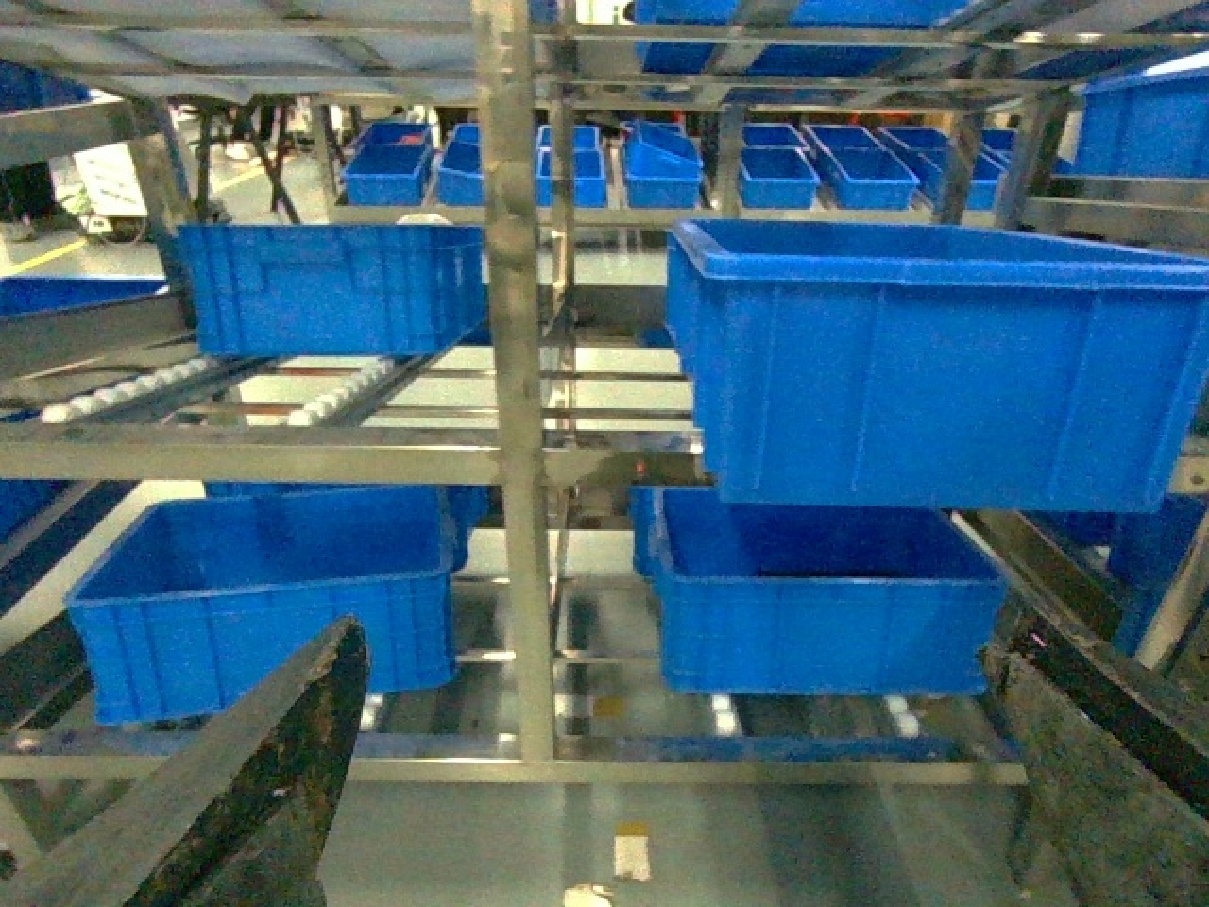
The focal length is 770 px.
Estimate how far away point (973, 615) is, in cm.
95.4
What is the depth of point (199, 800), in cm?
6.8
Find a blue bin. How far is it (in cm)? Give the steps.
Location: (331, 288)
Opposite edges: (330, 225), (330, 354)
Span in the image = 354 - 225 = 129 px
Real span ~ 15.4 cm
Depth = focal length * real span / span in the image = 770 * 15.4 / 129 = 91.9 cm
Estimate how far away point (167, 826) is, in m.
0.065
